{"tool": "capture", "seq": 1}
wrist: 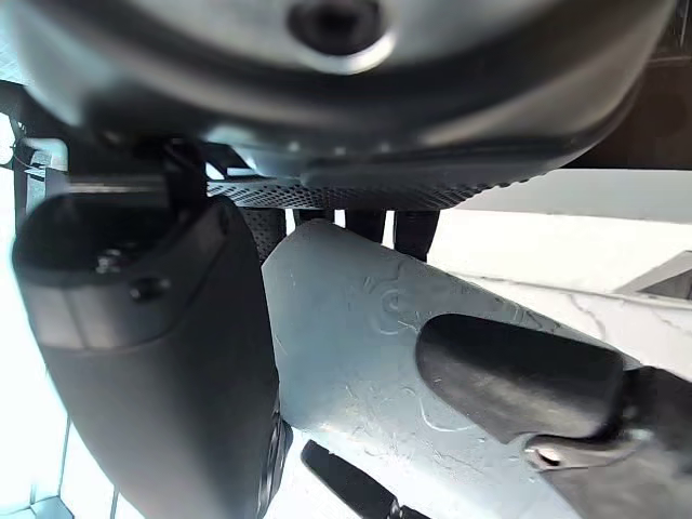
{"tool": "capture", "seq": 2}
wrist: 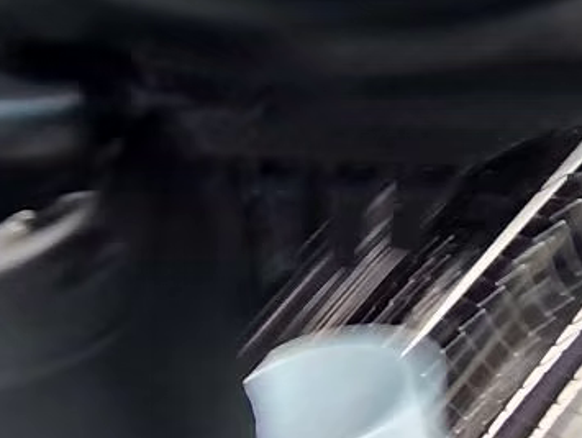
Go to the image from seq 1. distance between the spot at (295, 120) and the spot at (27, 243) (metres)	0.039
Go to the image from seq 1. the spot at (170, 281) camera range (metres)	0.047
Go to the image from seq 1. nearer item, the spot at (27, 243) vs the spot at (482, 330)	spot at (27, 243)
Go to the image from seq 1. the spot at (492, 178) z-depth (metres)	0.064
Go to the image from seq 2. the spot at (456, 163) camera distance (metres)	0.062
